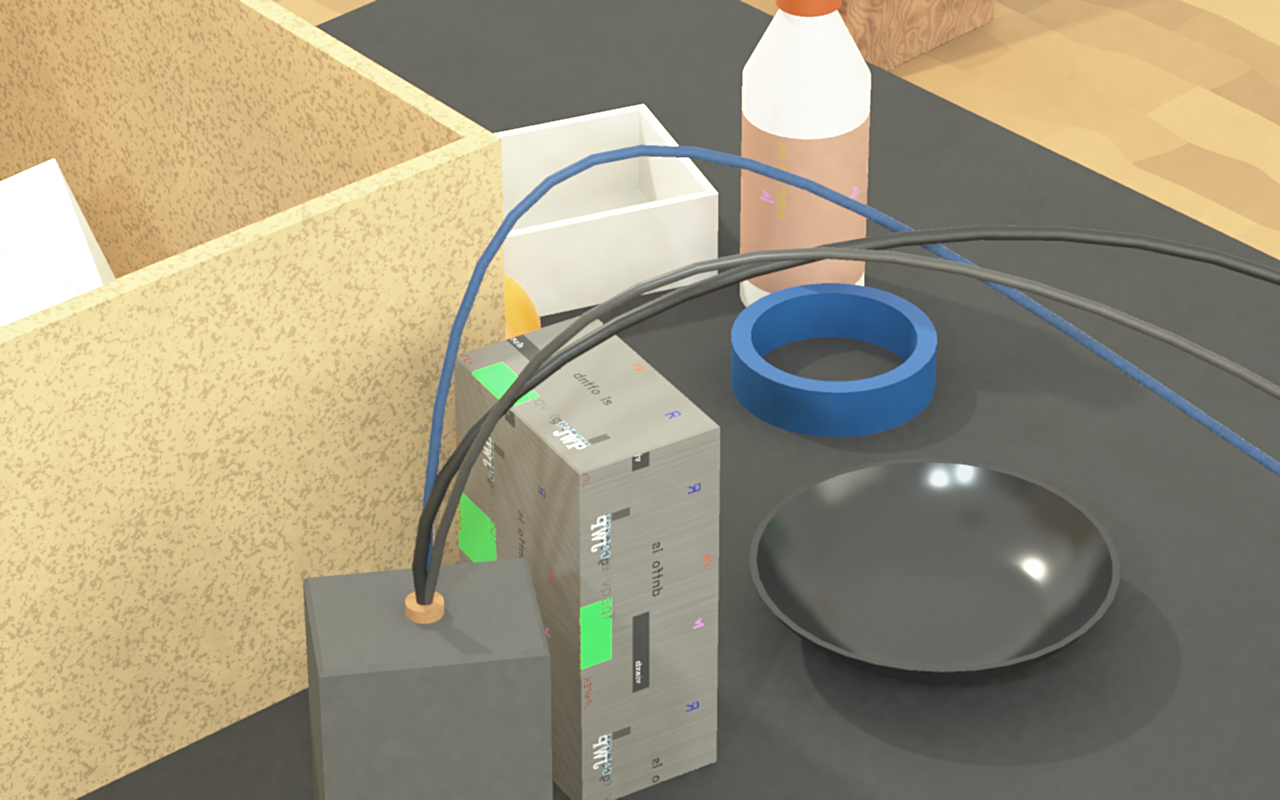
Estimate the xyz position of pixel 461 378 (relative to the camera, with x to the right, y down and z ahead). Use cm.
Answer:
(-7.0, -0.8, 169.1)

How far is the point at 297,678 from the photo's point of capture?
177.3cm

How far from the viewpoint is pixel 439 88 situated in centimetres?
220.8

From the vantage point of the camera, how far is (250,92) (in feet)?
6.030

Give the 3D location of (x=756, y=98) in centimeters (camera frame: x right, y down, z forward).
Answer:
(5.3, -13.7, 196.3)

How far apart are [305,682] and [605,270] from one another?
0.327 meters

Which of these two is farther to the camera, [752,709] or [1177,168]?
[1177,168]

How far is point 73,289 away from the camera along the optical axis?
177.3 cm

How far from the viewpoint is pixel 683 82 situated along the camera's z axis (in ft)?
7.262

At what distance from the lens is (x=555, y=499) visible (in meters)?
1.647

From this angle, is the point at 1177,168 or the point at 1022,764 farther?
the point at 1177,168

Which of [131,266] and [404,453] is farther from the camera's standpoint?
[131,266]

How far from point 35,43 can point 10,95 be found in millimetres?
46

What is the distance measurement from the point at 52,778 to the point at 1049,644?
1.352 ft

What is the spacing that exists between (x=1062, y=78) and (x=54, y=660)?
194.2 cm

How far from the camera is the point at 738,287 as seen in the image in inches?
80.49

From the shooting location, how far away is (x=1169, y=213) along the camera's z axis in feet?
6.897
